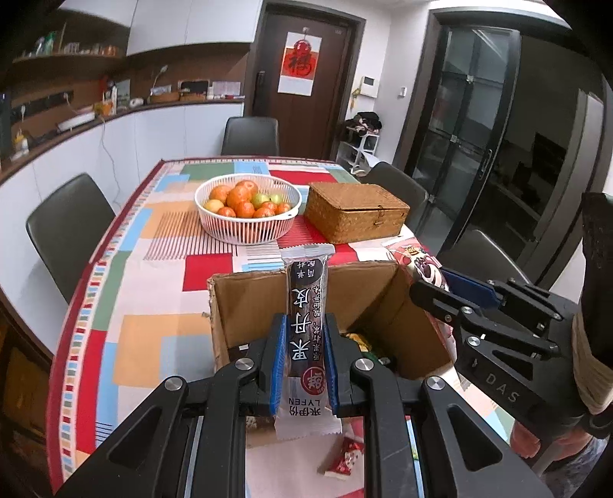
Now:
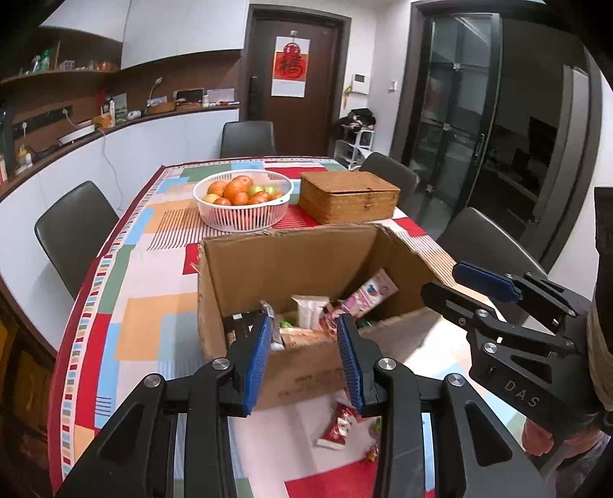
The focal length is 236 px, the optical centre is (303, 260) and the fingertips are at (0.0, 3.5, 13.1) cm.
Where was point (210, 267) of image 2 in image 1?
[219, 302]
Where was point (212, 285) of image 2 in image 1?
[220, 318]
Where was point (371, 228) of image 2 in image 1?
[390, 265]
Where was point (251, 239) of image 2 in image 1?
[264, 278]
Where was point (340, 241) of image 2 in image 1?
[357, 276]
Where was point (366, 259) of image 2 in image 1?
[380, 293]
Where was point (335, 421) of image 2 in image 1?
[342, 456]
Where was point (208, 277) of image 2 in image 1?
[217, 312]
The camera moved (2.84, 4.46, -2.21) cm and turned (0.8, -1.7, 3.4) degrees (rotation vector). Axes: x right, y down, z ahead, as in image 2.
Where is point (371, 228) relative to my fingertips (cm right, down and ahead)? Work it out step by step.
In image 1: (390, 265)
Lens distortion: small
Without the rotation = (390, 265) rotated by (-0.8, 1.7, -3.4) degrees = (398, 263)
Disparity in y = 263 - 228 = 35 px
Pixels from centre = 263 - 260 = 3 px
Depth = (focal length * move down - pixels from centre * move ahead) / disparity = (236 * 4.46 - 3 * (-2.21)) / 35 = (1052.56 - (-6.63)) / 35 = 1059.19 / 35 = 30.3 cm
Right of the camera ≈ 8.9 cm
Down from the camera ≈ -4.3 cm
From the fingertips = (right, down, depth) - fingertips = (8.9, -4.3, 30.3) - (0.0, 3.5, 13.1) = (8.9, -7.8, 17.2) cm
Between the fingers? no
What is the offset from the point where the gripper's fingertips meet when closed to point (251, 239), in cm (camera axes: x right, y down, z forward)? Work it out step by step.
In image 1: (264, 278)
Lens distortion: small
Without the rotation = (264, 278) rotated by (-0.8, 1.7, -3.4) degrees = (272, 283)
Disparity in y = 283 - 239 = 44 px
Pixels from centre = 283 - 260 = 23 px
Depth = (focal length * move down - pixels from centre * move ahead) / disparity = (236 * 4.46 - 23 * (-2.21)) / 44 = (1052.56 - (-50.83)) / 44 = 1103.39 / 44 = 25.1 cm
Right of the camera = (x - centre x) * depth / focal length = (251 - 303) * 25.1 / 236 = -5.5 cm
Down from the camera = (y - centre y) * depth / focal length = (239 - 260) * 25.1 / 236 = -2.2 cm
From the fingertips = (right, down, depth) - fingertips = (-5.5, -2.2, 25.1) - (0.0, 3.5, 13.1) = (-5.5, -5.7, 12.0) cm
Between the fingers? no
